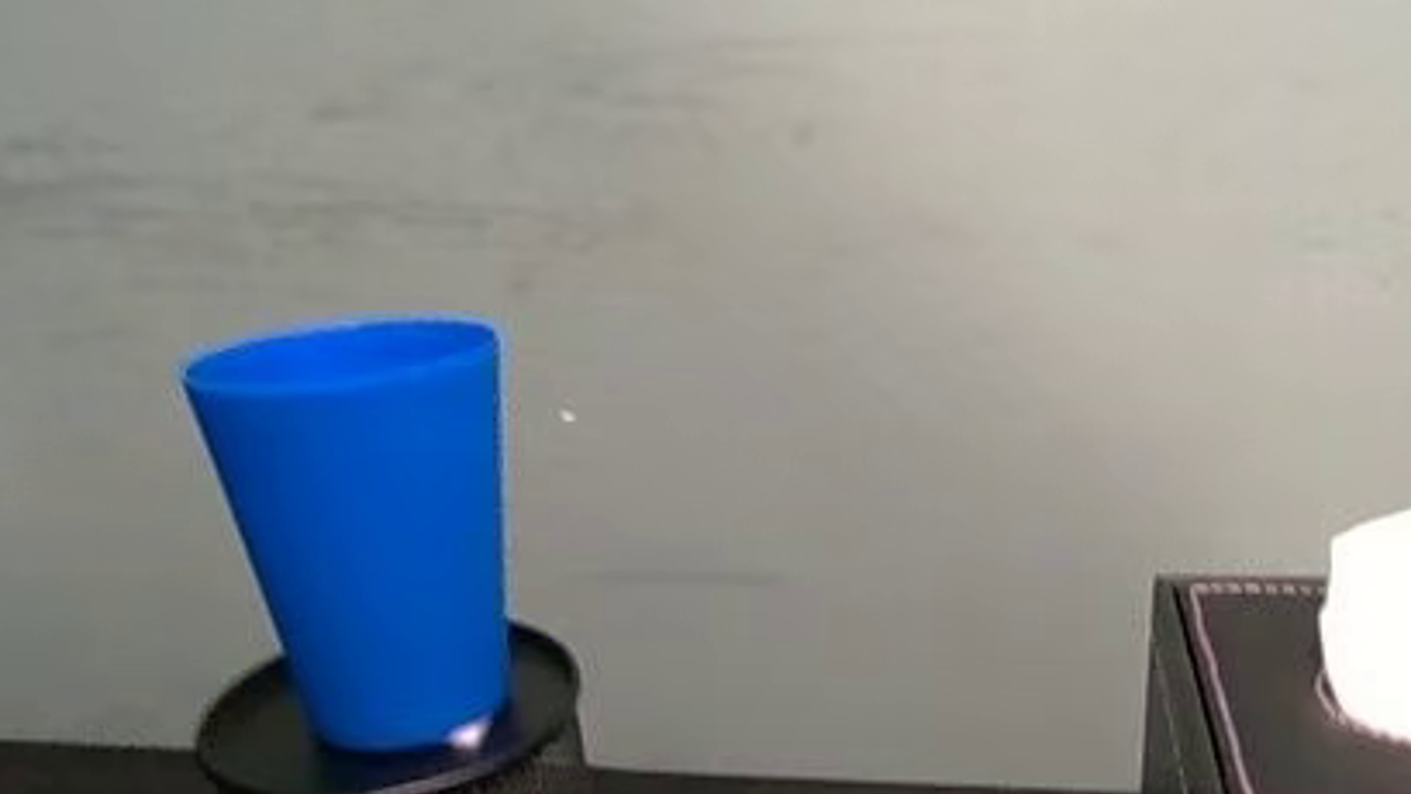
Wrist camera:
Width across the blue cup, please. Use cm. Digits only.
5.1

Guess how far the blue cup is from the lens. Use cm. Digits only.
26.4

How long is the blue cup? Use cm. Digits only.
9.6

